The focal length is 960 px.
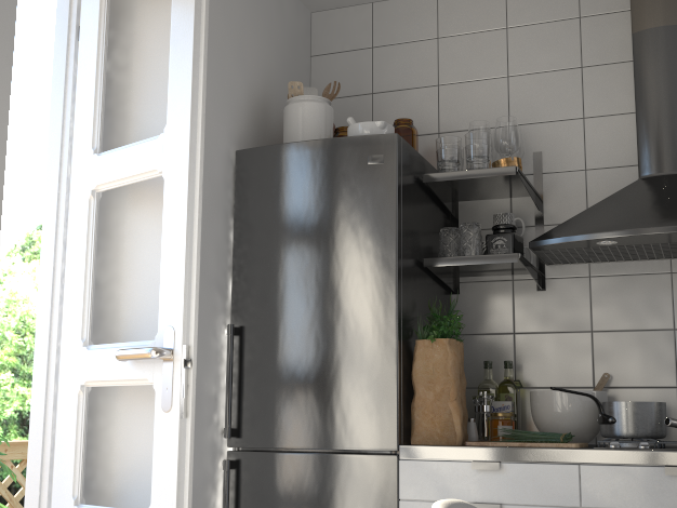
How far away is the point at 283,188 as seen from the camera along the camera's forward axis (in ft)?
10.2

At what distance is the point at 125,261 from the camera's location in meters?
2.85

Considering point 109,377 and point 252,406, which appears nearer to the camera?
point 109,377

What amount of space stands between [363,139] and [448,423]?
92cm

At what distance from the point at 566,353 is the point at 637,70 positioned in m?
0.99

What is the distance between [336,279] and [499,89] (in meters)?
1.12

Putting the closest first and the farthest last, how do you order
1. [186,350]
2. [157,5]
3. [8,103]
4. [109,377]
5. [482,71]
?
1. [8,103]
2. [186,350]
3. [109,377]
4. [157,5]
5. [482,71]

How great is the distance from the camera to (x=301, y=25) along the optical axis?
3852mm

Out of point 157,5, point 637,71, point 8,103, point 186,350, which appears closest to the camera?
point 8,103

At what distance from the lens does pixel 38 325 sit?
2833mm

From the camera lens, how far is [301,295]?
119 inches

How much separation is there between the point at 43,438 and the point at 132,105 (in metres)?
1.03

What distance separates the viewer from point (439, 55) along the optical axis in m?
3.72

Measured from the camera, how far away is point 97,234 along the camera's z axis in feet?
9.52

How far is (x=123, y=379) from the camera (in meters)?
2.57

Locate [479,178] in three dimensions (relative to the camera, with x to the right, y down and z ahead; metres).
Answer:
(0.48, -0.25, 3.26)

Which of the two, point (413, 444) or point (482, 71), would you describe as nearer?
point (413, 444)

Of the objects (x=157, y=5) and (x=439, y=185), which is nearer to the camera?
(x=157, y=5)

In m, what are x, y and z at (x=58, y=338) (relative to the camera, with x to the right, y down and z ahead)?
(-0.83, 0.25, 2.82)

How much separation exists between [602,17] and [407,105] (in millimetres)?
782

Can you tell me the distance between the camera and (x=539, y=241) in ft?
10.1

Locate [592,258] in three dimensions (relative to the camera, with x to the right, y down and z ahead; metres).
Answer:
(0.87, 0.02, 3.29)

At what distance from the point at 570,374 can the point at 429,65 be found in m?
1.29
